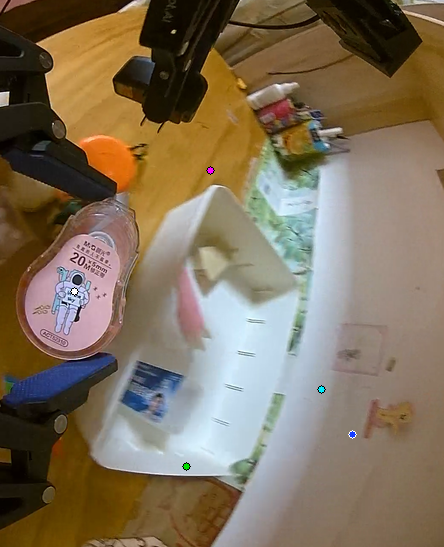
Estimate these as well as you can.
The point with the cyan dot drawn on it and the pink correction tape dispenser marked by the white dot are 0.34 meters apart.
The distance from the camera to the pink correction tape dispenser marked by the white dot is 0.09 meters.
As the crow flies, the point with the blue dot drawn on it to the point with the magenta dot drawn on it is 0.44 meters.
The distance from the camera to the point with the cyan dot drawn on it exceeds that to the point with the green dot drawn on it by 0.08 meters.
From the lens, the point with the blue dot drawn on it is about 0.26 meters away.
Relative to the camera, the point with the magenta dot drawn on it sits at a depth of 0.41 meters.
